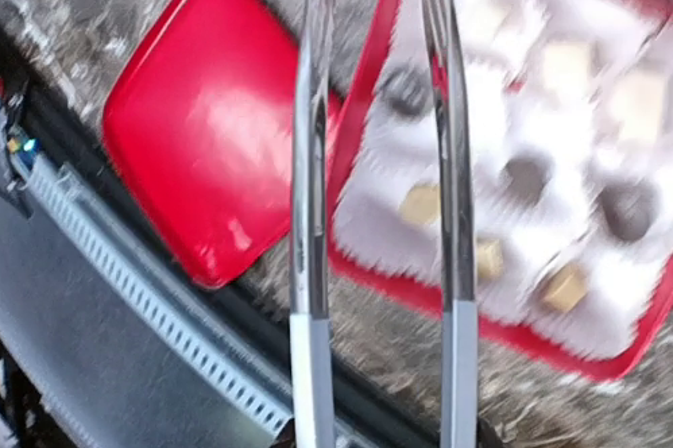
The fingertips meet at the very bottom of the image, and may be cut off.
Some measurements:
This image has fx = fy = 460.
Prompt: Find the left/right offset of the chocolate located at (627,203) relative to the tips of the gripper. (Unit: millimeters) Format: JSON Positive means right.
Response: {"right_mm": 126}

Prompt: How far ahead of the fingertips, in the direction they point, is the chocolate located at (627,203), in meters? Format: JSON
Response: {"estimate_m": 0.137}

